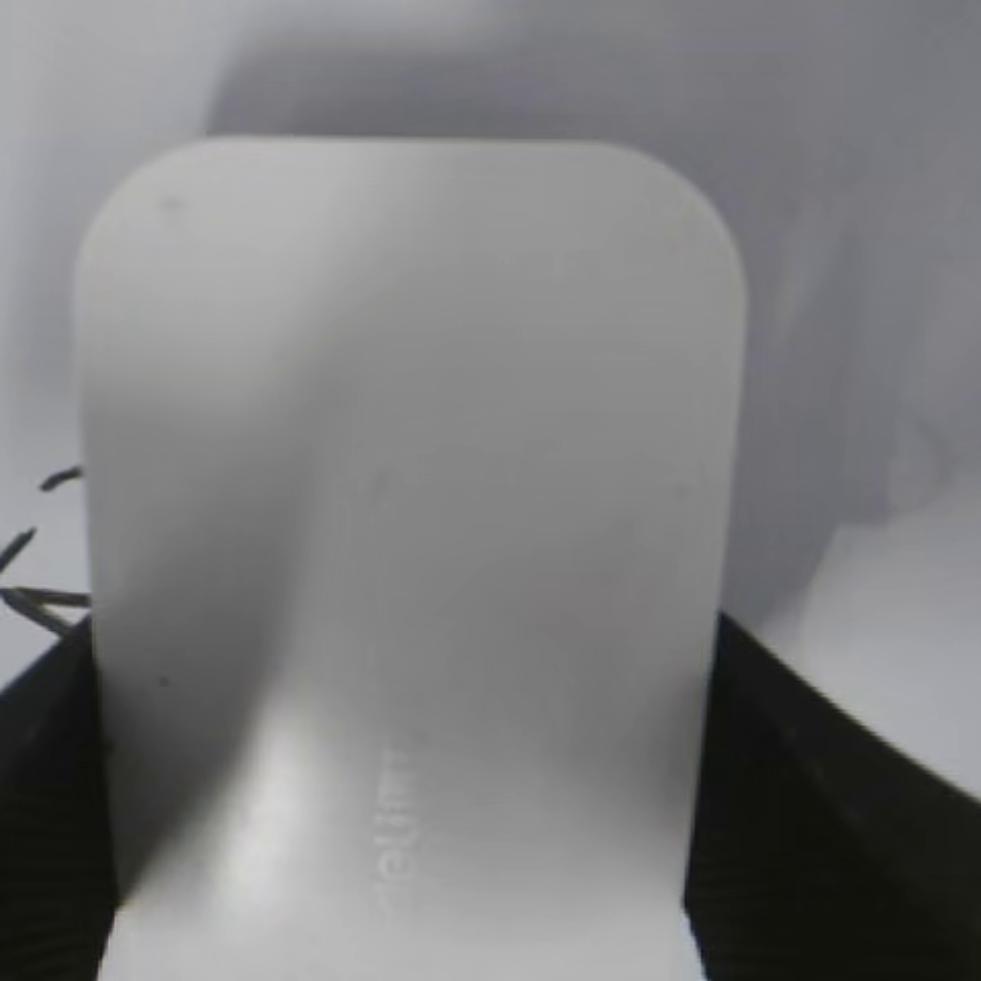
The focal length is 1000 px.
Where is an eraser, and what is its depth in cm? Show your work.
Position in the image: (403, 532)
Endpoints: (90, 558), (722, 558)
Size in the image = 722 - 90 = 632 px
Actual size ~ 6.1 cm
Depth = focal length * actual size / size in the image = 1000 * 6.1 / 632 = 9.7 cm
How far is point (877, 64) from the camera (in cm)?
10.4
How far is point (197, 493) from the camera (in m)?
0.10
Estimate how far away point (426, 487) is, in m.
0.10
